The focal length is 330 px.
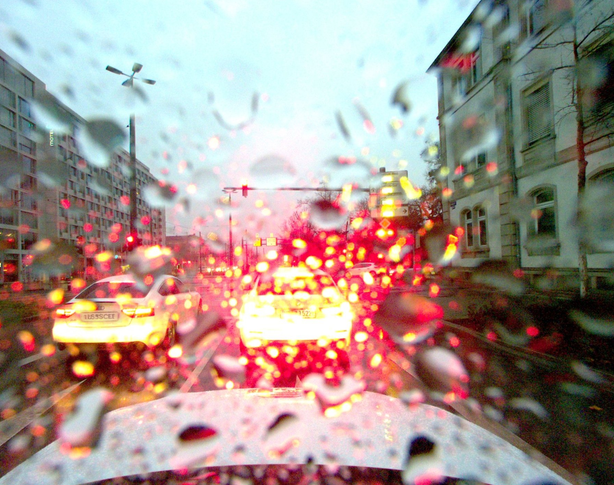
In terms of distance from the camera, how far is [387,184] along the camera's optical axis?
16921 mm

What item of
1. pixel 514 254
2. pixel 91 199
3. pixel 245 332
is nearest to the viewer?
pixel 245 332

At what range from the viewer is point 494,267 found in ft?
50.8

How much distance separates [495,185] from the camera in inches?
605

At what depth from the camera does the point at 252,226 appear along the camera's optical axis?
68704 mm

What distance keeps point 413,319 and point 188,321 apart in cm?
607

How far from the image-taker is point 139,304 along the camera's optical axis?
4.97 m

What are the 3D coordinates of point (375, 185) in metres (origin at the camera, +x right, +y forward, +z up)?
(3.16, 16.97, 2.68)

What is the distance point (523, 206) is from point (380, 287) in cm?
1171

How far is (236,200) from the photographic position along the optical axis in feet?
222

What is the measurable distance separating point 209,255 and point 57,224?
31295 mm

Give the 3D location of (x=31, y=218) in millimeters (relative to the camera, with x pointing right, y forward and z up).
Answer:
(-46469, 51124, 3957)

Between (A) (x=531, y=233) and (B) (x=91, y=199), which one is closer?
(A) (x=531, y=233)

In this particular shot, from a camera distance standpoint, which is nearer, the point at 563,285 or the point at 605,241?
the point at 605,241

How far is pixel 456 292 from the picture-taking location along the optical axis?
15.9 metres

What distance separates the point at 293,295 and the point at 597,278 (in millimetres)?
10724

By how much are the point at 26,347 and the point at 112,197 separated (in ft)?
274

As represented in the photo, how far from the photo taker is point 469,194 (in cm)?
1727

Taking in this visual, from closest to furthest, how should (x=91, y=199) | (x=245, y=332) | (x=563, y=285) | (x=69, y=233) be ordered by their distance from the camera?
(x=245, y=332)
(x=563, y=285)
(x=69, y=233)
(x=91, y=199)

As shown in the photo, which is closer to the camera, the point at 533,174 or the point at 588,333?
the point at 588,333

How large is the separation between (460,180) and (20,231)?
6154cm

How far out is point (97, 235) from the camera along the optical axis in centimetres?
6866

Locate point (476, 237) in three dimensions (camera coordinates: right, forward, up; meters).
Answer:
(7.80, 16.81, 0.19)
